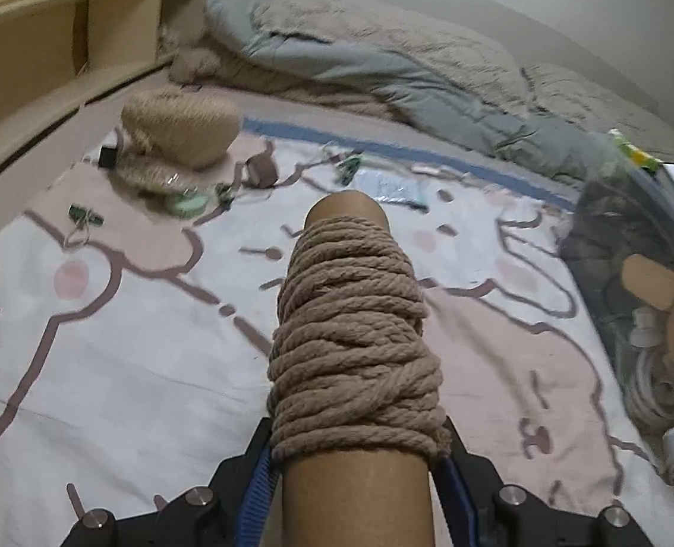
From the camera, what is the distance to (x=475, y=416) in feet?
0.795

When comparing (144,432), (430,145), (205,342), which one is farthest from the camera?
(430,145)

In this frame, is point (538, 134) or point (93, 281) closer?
point (93, 281)

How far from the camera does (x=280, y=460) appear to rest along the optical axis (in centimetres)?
8.6

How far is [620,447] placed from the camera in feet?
0.762

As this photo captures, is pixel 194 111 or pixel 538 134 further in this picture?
pixel 538 134

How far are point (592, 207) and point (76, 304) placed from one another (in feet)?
1.900

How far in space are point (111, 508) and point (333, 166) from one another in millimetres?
464

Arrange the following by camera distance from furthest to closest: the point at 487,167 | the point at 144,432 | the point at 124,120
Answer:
the point at 487,167 > the point at 124,120 > the point at 144,432

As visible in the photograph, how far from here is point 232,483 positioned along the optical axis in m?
0.075

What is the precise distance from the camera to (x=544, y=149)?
726mm

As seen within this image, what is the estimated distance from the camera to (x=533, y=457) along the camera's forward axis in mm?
220

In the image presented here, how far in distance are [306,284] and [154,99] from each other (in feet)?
1.158

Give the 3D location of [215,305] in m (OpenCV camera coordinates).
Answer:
(-0.099, 0.024, 0.284)

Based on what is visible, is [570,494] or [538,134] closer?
[570,494]

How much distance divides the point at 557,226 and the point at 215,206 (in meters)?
0.498

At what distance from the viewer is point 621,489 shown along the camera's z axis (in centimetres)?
20.0

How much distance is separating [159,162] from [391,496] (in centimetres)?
40.3

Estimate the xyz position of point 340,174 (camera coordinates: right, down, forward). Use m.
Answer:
(0.004, -0.135, 0.485)

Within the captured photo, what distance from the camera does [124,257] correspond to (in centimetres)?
30.2

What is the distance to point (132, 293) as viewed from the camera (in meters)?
0.274

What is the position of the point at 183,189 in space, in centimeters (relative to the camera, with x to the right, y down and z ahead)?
(-16.5, -9.6, 36.6)

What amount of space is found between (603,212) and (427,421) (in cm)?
43.3
